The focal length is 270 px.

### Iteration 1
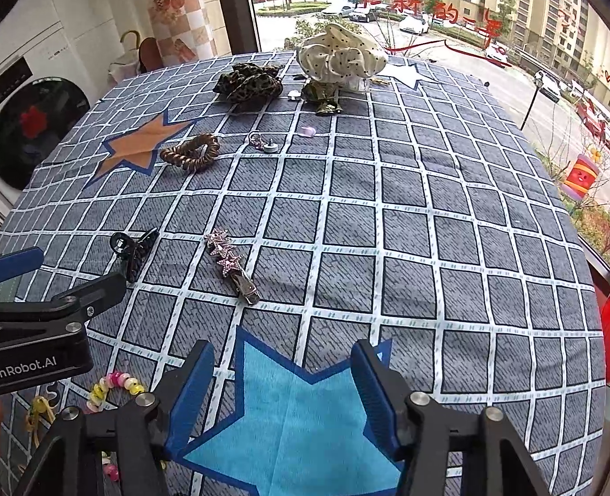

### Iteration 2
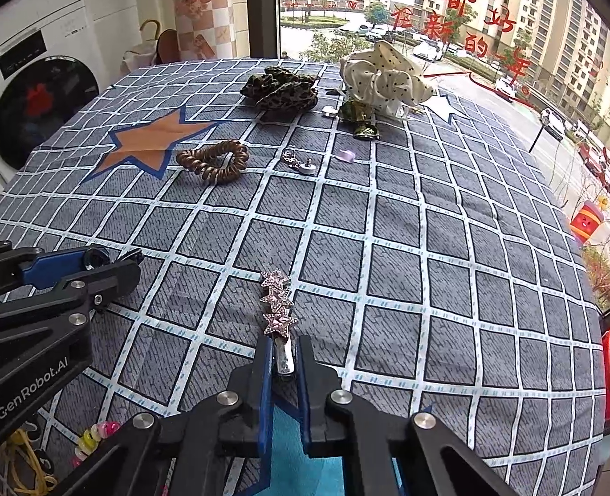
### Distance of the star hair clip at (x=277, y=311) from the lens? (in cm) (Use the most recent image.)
about 13.8cm

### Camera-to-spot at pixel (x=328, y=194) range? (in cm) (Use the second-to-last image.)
about 20.1cm

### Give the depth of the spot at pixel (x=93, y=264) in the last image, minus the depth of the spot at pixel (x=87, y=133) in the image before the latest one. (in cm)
-19.3cm

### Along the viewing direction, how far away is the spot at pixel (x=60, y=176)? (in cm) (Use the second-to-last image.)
about 26.4cm

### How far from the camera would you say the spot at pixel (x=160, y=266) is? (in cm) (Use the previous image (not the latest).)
about 17.2cm

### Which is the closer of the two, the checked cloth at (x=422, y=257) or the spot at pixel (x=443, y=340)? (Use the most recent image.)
the spot at pixel (x=443, y=340)

